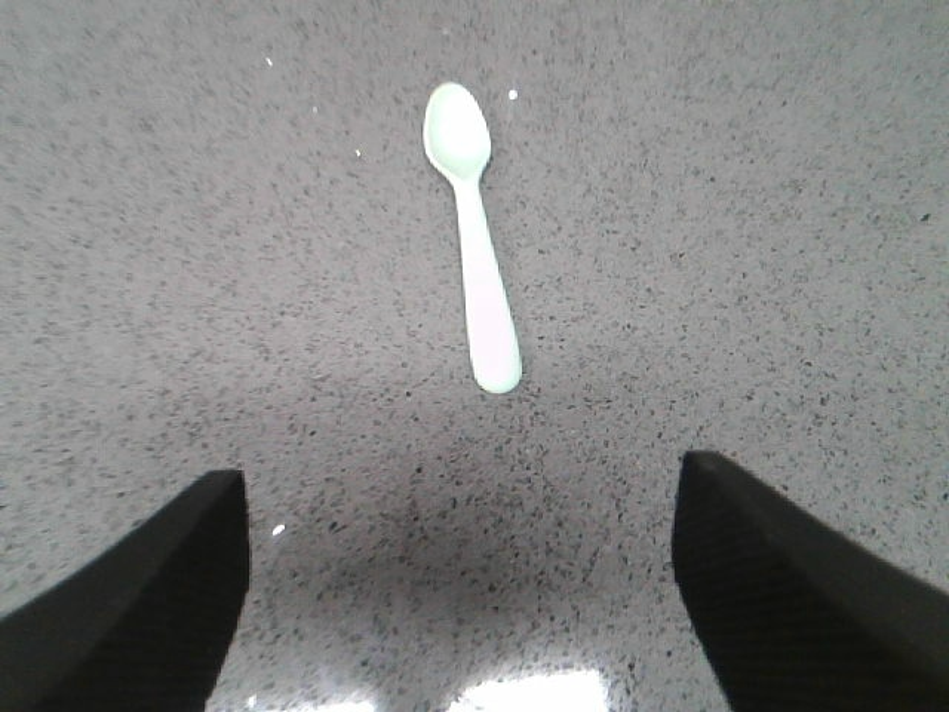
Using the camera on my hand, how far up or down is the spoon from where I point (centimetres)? 2.4 up
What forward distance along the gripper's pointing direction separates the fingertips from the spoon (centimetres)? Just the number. 26.4
